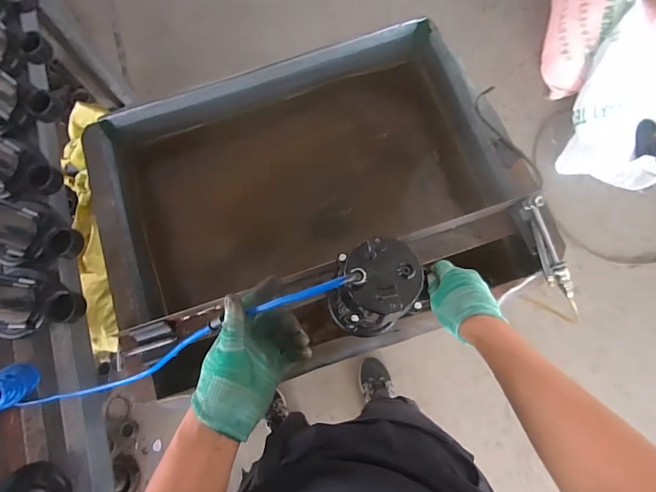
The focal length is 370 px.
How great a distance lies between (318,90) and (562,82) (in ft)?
3.936

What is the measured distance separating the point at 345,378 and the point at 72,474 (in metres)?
0.897

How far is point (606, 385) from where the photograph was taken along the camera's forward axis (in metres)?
1.351

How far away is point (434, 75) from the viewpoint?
0.813m

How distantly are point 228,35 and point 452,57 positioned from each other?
4.334ft

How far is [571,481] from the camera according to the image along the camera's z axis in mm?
351

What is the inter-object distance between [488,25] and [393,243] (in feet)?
5.519

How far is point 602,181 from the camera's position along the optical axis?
144.9 cm

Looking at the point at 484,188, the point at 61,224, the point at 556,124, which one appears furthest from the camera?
the point at 556,124

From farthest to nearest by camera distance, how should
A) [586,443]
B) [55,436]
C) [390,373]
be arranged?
[390,373] > [55,436] > [586,443]

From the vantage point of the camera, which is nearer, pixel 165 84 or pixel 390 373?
pixel 390 373

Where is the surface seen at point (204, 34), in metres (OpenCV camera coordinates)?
(-0.549, -0.934, 1.659)

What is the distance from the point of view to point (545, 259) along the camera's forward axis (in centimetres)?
61.8

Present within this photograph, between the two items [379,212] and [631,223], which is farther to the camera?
[631,223]

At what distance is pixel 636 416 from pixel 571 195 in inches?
31.63

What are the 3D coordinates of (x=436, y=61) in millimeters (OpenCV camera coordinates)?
(222, -378, 791)

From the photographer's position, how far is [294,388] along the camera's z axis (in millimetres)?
1296

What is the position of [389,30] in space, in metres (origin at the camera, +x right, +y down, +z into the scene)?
(0.123, -0.432, 0.772)

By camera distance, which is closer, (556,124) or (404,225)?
(404,225)

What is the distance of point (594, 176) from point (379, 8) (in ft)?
3.748

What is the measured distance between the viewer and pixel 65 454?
565mm

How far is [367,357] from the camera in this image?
1.321m

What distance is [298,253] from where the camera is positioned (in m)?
0.826
